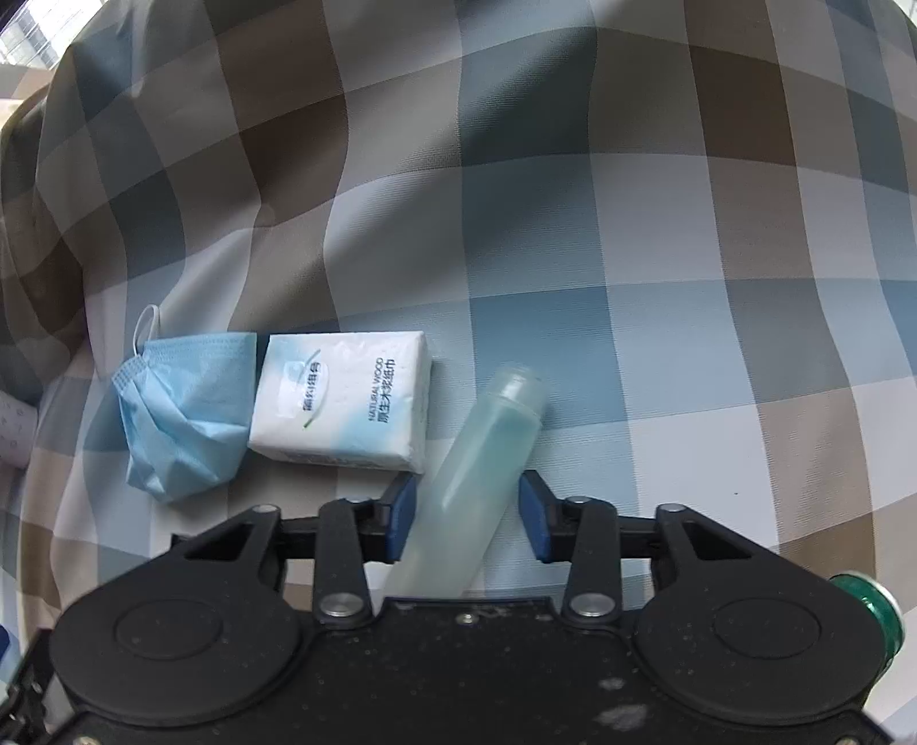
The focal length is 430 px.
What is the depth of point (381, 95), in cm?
16.6
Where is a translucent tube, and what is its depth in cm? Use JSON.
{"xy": [473, 487], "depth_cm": 14.7}
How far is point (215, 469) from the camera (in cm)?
16.2
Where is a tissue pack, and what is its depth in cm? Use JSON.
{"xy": [339, 399], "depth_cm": 15.8}
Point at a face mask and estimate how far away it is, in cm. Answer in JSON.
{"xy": [186, 394], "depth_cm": 15.0}
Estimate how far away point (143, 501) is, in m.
0.185
